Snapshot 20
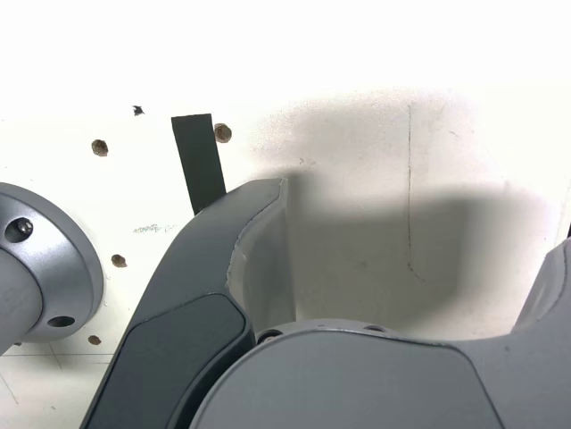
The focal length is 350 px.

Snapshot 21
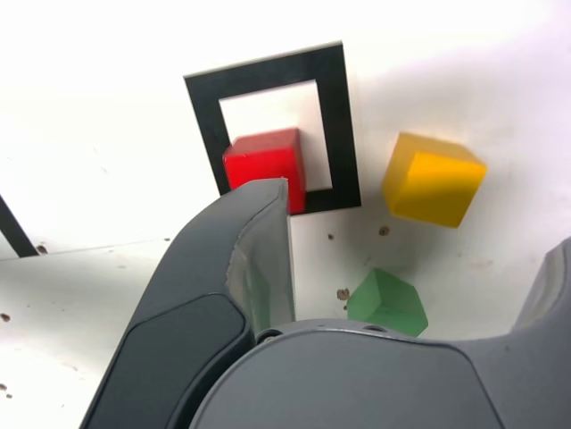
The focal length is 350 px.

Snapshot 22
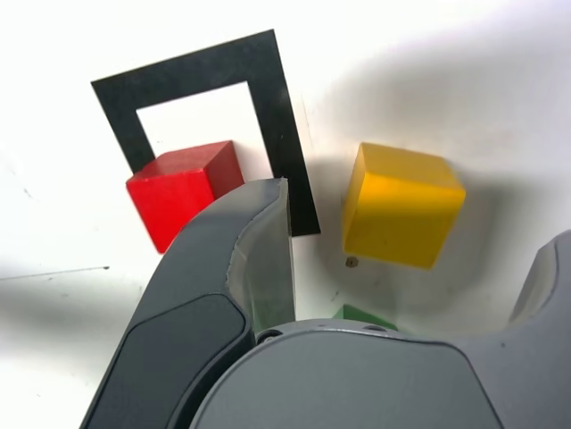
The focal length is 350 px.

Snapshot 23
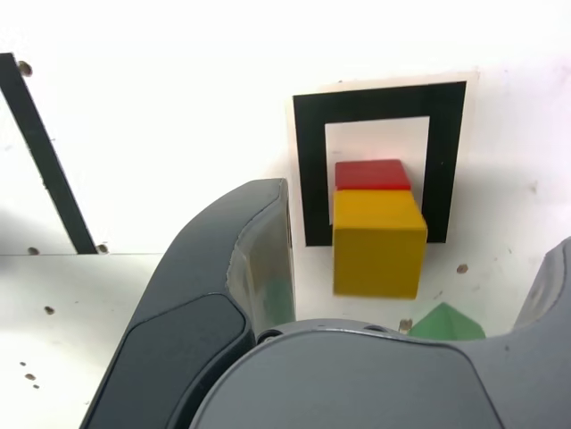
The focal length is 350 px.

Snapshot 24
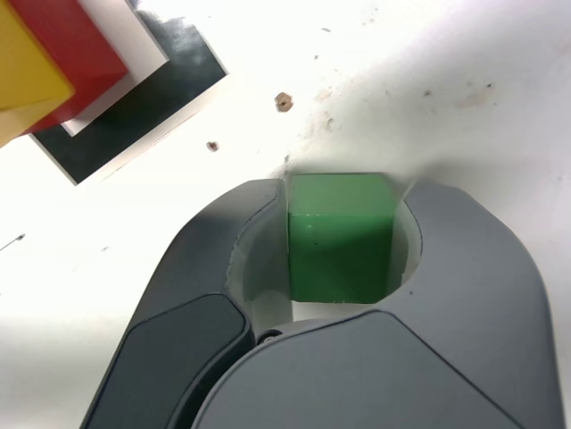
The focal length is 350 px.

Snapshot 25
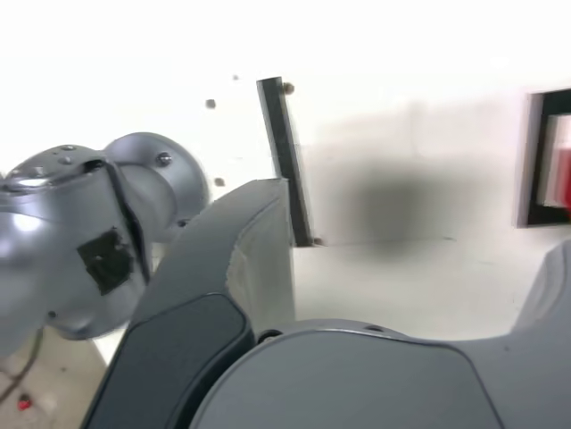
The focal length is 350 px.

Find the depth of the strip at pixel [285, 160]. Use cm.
That's 29.1 cm.
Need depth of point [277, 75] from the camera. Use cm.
It's 26.2 cm away.
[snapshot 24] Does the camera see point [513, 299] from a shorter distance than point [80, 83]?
Yes
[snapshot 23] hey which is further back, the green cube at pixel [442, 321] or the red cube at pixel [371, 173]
the green cube
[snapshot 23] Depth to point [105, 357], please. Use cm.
Somewhere near 34.5 cm.
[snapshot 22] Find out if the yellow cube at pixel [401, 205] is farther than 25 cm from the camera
No
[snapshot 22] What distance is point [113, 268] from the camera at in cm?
It's roughly 23.8 cm from the lens.
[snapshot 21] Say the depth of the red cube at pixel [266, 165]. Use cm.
Maybe 19.4 cm.
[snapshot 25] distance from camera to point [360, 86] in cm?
I'd estimate 25.5 cm.
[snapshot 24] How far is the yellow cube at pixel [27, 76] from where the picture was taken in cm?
Approximately 10.2 cm.
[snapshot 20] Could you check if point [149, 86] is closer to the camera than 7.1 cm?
No
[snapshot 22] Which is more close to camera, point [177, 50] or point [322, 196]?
Point [177, 50] is in front.
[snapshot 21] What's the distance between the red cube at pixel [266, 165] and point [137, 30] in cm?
Roughly 11.3 cm.
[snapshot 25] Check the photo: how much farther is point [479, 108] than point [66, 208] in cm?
About 5.4 cm.
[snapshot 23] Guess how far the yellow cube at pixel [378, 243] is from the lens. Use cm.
Estimated at 16.1 cm.
